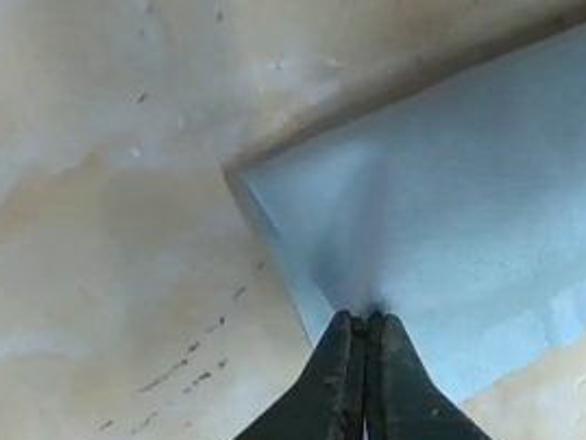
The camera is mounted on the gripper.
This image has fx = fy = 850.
How far off is the spot at pixel (480, 64) from whoever took this picture? Roughly is fine. Reply in plain English.
16 centimetres.
How far from the camera would you say the spot at pixel (20, 31) is? Roughly is fine. Reply in plain English.
About 13 centimetres from the camera.
How far is the spot at pixel (375, 29) from where the picture was taken? Roughly is fine. Reply in plain English.
The spot at pixel (375, 29) sits about 15 centimetres away.
How far does the spot at pixel (375, 29) sit from the spot at pixel (51, 64)? Roughly is fine. Reply in plain English.
I get 6 centimetres.
What distance separates the spot at pixel (51, 64) from the camera? Roughly is fine. Reply in plain English.
I'd say 13 centimetres.
depth from camera for the spot at pixel (120, 336)
Roughly is fine. Reply in plain English.
The camera is 15 centimetres from the spot at pixel (120, 336).
Depth to the spot at pixel (567, 262), please. Roughly is fine. Reply in plain English.
Somewhere near 16 centimetres.
